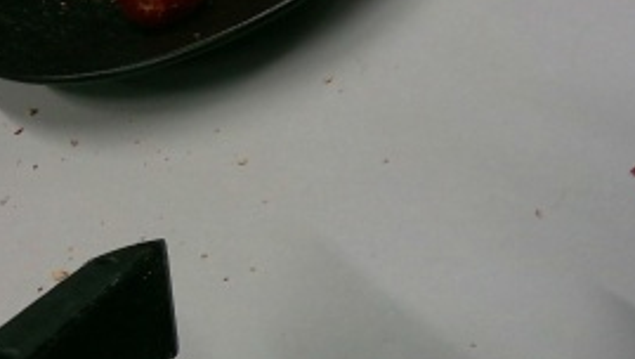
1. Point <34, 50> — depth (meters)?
about 0.201 meters
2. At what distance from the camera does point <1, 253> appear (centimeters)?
about 16.8 centimeters
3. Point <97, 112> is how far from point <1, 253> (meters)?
about 0.059 meters
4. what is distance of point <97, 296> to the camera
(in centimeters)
about 7.1 centimeters
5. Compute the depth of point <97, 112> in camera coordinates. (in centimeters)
about 19.9 centimeters
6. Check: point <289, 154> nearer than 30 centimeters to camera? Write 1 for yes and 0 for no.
1
